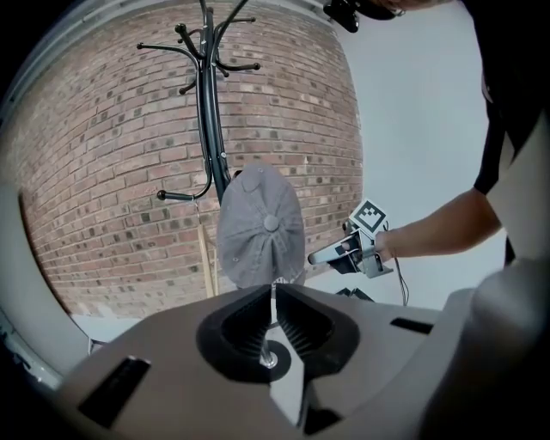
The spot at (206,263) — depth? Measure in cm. 23.2cm.
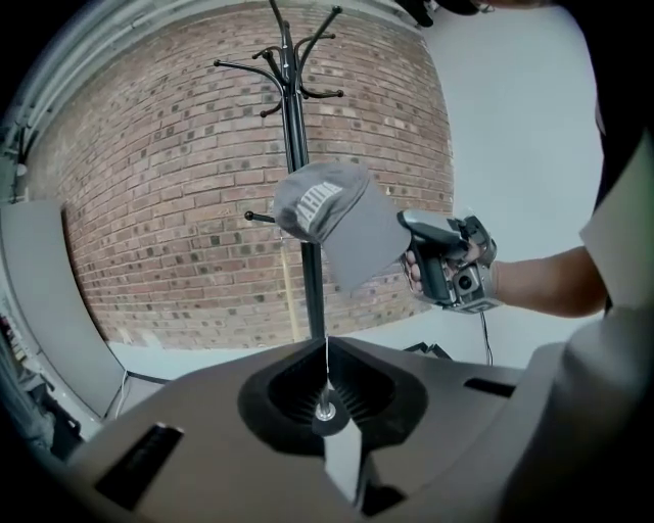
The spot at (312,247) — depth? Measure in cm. 37.7cm.
